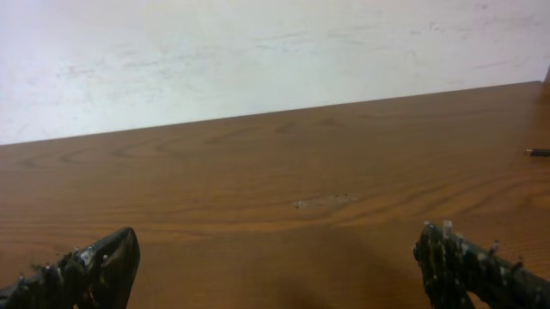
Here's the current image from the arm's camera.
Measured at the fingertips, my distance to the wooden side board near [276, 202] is 10.4 in.
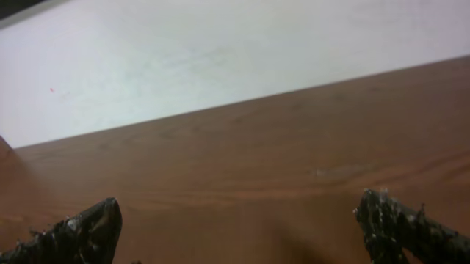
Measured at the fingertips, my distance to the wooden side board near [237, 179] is 11.2 in.
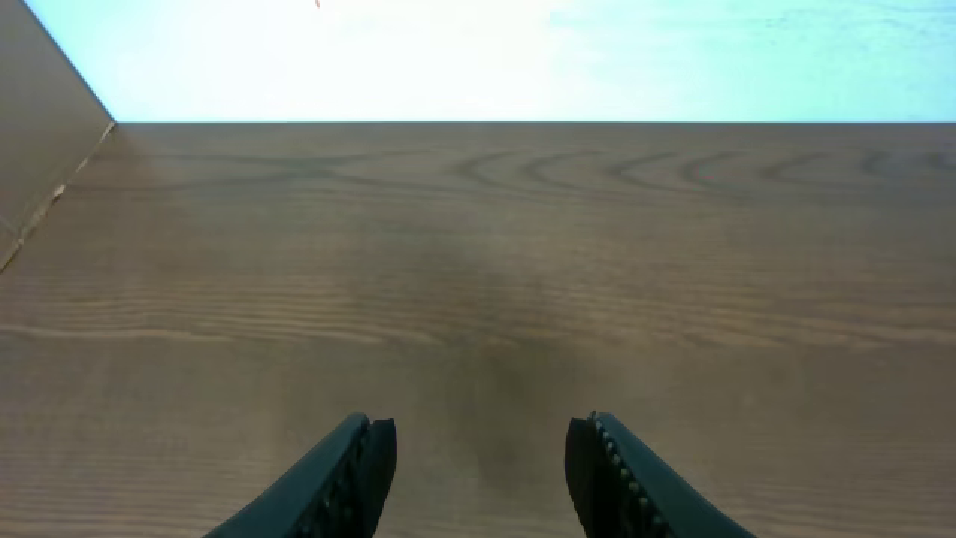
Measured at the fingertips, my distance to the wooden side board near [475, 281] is 17.2 in.
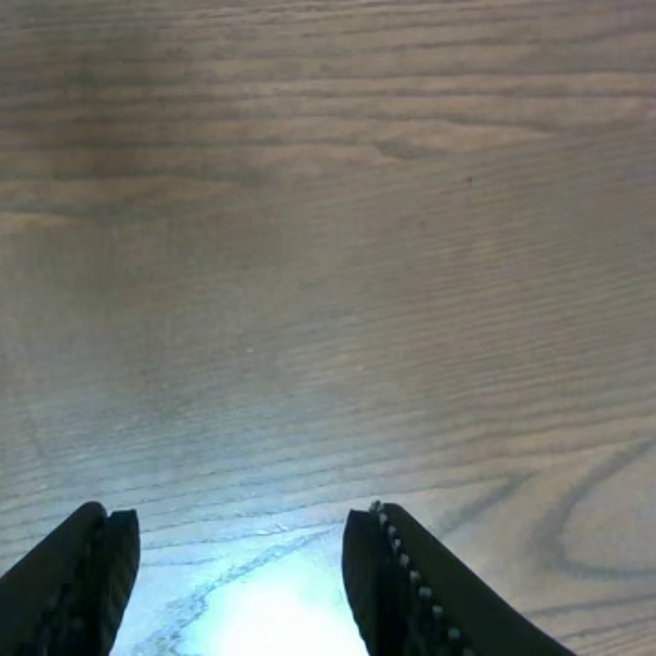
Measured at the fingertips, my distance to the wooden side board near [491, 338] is 10.5 in.
